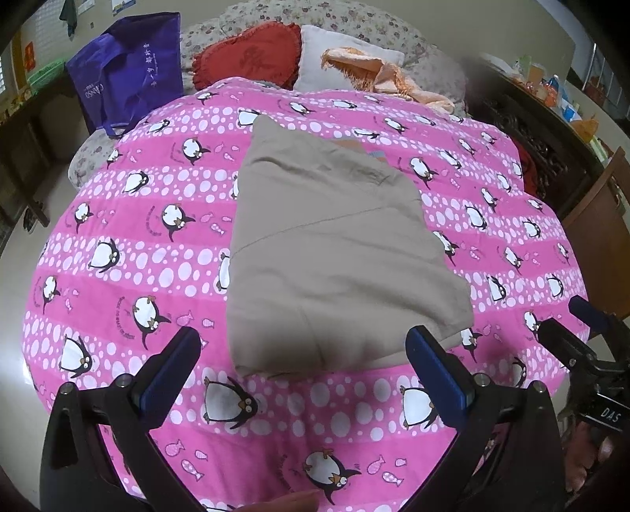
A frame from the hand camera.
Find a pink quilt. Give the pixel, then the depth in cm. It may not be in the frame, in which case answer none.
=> 130,252, 25.0 centimetres
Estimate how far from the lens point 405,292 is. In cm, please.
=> 19.1
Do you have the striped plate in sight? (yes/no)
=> no
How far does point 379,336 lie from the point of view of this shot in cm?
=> 18.0
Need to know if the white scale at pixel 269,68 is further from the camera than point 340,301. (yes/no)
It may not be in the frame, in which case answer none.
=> none
